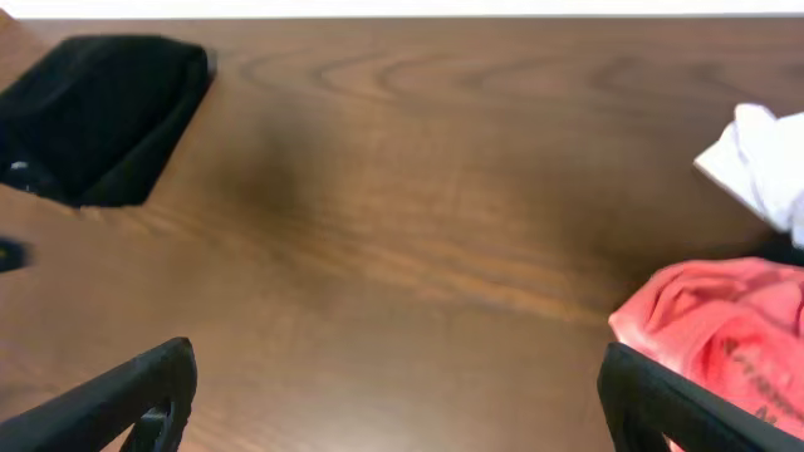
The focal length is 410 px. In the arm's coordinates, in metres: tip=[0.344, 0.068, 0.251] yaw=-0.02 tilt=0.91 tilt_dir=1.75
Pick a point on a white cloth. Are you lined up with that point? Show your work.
White cloth: pixel (751, 162)
Where the gripper would land if it went straight down: (480, 408)
Offset right in the image ~ 0.238 m
Offset up in the image ~ 0.185 m
Image right, in the arm's axes = (cos(yaw), sin(yaw)) = (cos(-0.02), sin(-0.02)) = (1.000, -0.020)
Image up, in the arm's axes = (-sin(yaw), cos(yaw)) = (0.020, 1.000)
Move = offset right * image right + offset up * image up = 0.238 * (1.000, -0.020) + 0.185 * (0.020, 1.000) = (0.242, 0.180) m
New position = tip + move = (0.344, 0.068) + (0.242, 0.180) = (0.586, 0.248) m
Length of the move = sqrt(0.242**2 + 0.180**2) = 0.302 m
Lined up (within 0.02 m)? 0.302 >= 0.02, so no
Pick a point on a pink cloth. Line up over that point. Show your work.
Pink cloth: pixel (712, 318)
Where the gripper would land if it went straight down: (480, 408)
Offset right in the image ~ 0.159 m
Offset up in the image ~ 0.053 m
Image right, in the arm's axes = (cos(yaw), sin(yaw)) = (cos(-0.02), sin(-0.02)) = (1.000, -0.020)
Image up, in the arm's axes = (-sin(yaw), cos(yaw)) = (0.020, 1.000)
Move = offset right * image right + offset up * image up = 0.159 * (1.000, -0.020) + 0.053 * (0.020, 1.000) = (0.160, 0.050) m
New position = tip + move = (0.344, 0.068) + (0.160, 0.050) = (0.504, 0.118) m
Length of the move = sqrt(0.160**2 + 0.050**2) = 0.168 m
Lined up before the move (within 0.02 m)? 0.168 >= 0.02, so no
